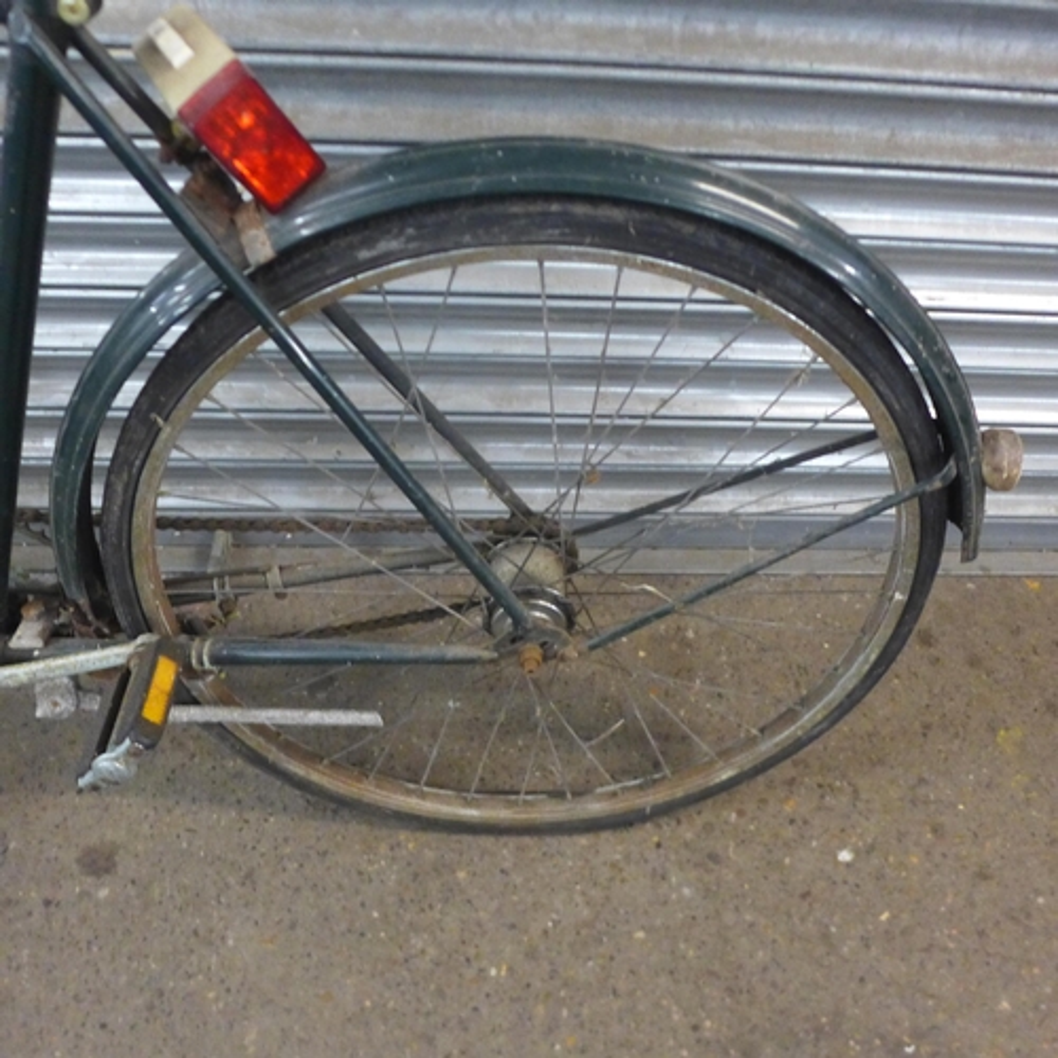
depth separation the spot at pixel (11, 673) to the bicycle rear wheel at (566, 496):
18 cm
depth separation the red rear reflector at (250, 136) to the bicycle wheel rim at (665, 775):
37 cm
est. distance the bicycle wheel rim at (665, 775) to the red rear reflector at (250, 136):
62 cm
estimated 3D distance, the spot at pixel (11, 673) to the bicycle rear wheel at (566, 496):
45 cm
